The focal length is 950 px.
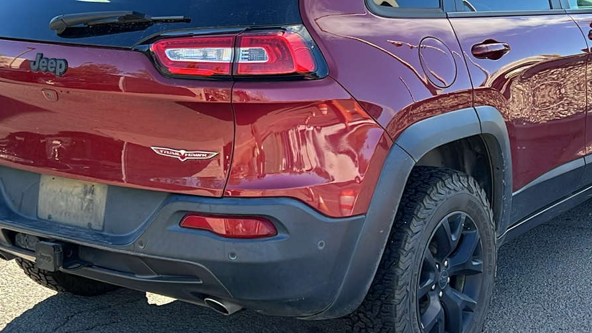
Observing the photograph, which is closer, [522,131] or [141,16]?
[141,16]

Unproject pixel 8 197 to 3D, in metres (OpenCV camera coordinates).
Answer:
(-0.99, 0.11, 3.30)

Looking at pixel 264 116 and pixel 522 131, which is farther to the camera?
pixel 522 131

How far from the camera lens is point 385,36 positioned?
3115 mm

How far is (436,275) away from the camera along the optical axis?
3403mm

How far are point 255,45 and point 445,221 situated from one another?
1006 mm

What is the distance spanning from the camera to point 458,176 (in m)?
3.39

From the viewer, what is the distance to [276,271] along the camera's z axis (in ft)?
9.48

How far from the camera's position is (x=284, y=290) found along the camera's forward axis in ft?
9.64

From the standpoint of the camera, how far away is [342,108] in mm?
2910

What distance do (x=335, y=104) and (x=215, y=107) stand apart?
36 centimetres

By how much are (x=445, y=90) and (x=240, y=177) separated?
33.9 inches

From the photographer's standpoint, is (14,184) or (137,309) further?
(137,309)

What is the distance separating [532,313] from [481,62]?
121 centimetres

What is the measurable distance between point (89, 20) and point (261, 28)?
1.92 feet

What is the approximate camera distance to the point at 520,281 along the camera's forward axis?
443 centimetres

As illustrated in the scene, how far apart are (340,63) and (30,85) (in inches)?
40.9

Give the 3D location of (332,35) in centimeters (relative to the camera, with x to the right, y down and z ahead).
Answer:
(11, -41, 295)

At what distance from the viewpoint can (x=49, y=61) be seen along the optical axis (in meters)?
3.09

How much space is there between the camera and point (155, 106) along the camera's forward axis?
2.92 metres

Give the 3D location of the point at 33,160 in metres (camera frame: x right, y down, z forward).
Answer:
(-0.88, -0.02, 3.20)
